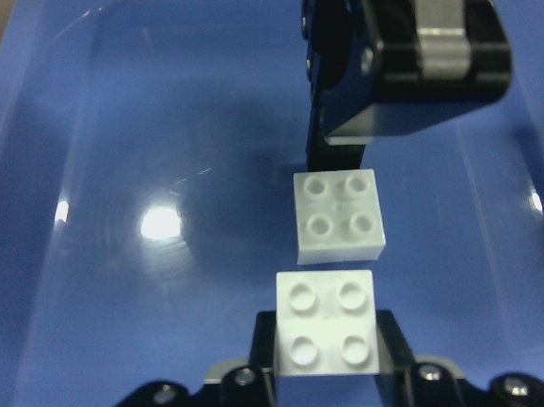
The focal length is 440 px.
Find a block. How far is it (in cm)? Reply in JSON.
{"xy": [326, 336], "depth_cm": 13.5}
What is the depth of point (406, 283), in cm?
17.4
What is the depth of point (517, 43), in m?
0.223
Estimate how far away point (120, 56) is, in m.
0.227
